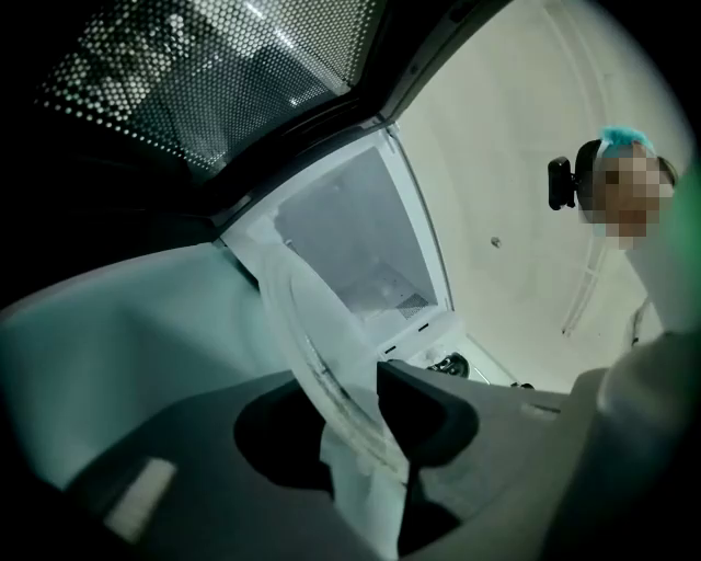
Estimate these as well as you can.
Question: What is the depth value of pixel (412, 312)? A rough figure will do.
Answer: Approximately 12in.

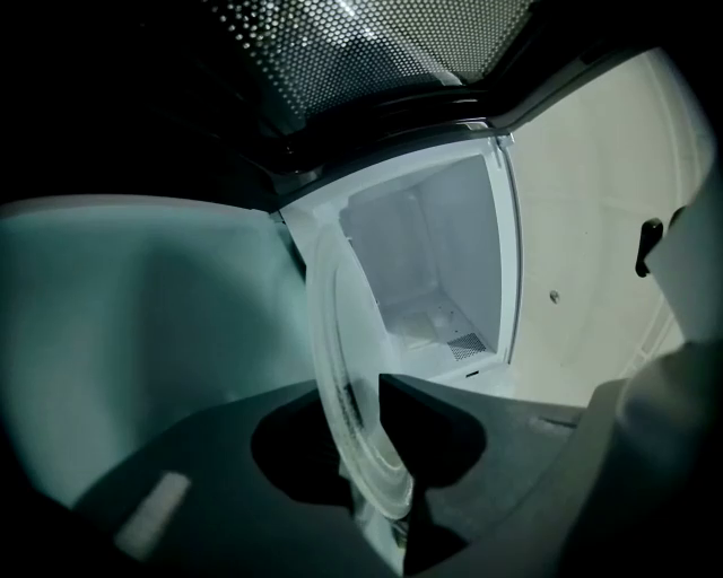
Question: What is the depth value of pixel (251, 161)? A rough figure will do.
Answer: Approximately 3in.

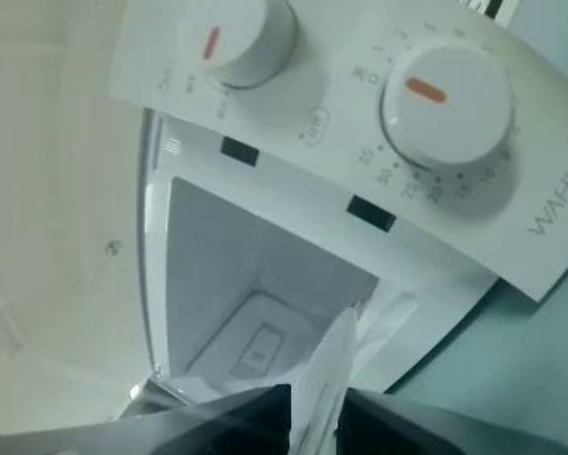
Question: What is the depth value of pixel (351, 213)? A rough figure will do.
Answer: Approximately 5in.

